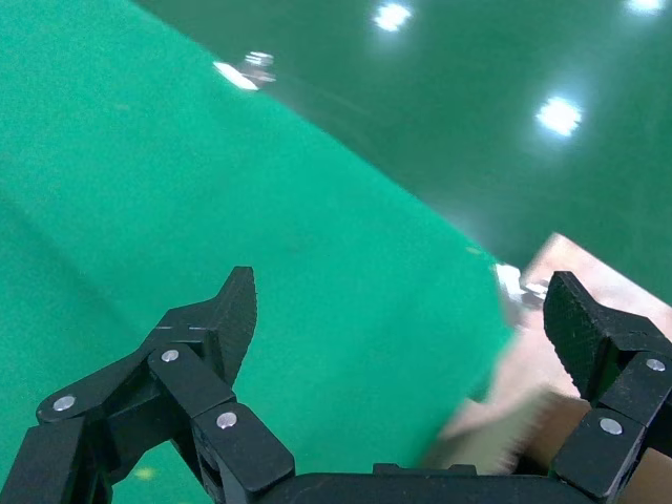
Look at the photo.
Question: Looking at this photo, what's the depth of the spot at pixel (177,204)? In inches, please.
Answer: The camera is 23 in from the spot at pixel (177,204).

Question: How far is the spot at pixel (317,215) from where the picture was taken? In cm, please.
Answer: 56 cm, roughly.

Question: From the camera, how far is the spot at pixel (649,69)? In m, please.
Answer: The depth is 0.57 m.

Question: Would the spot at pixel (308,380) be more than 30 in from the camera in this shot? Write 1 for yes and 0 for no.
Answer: 0

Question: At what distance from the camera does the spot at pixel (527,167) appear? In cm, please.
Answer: Maybe 54 cm.

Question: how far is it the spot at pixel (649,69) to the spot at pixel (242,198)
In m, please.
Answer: I'd say 0.56 m.

